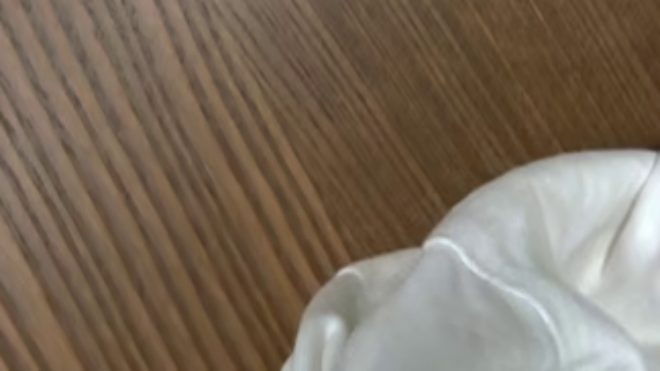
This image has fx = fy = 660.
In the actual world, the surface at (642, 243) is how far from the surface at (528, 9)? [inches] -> 2.8 in.
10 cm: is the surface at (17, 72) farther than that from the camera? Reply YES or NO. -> YES.
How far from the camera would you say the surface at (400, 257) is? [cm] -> 18.1 cm.
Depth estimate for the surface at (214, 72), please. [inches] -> 7.0 in.
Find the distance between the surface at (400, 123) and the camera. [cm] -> 18.2 cm.
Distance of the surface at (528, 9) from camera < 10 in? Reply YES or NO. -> YES.
